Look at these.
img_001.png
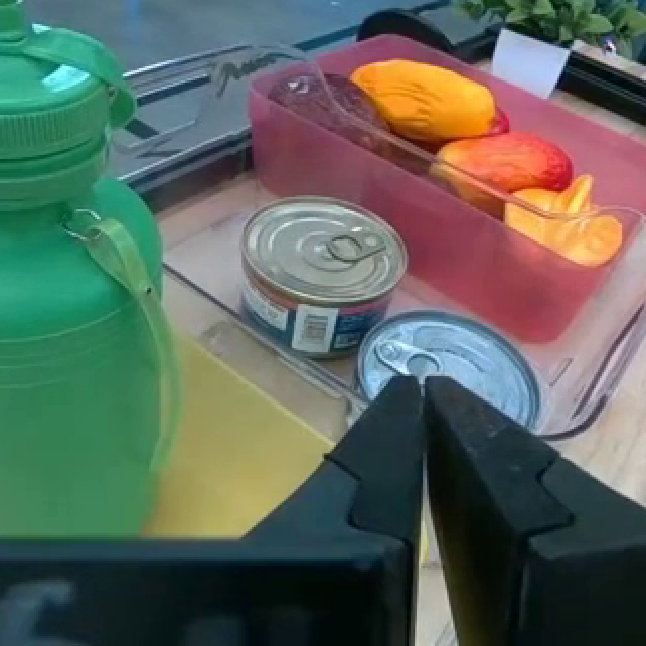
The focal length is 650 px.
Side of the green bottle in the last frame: left.
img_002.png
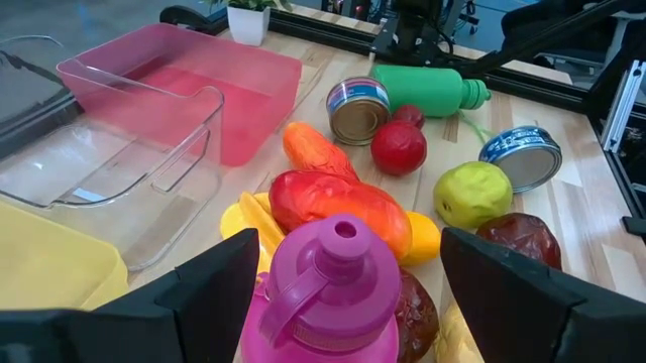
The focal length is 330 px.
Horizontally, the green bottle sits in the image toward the right.
